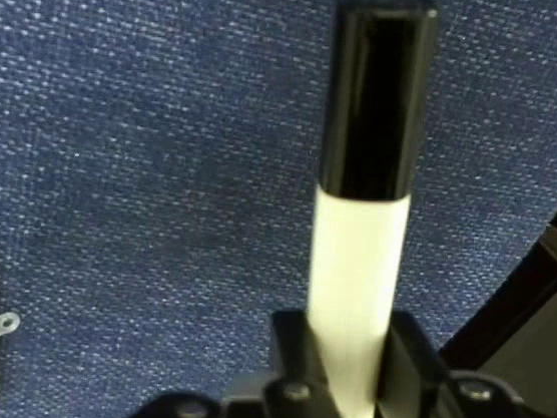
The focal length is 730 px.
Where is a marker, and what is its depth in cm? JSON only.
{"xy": [386, 25], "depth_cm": 12.7}
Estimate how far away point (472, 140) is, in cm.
32.0
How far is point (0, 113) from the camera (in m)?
0.275
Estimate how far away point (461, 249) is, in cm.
35.6
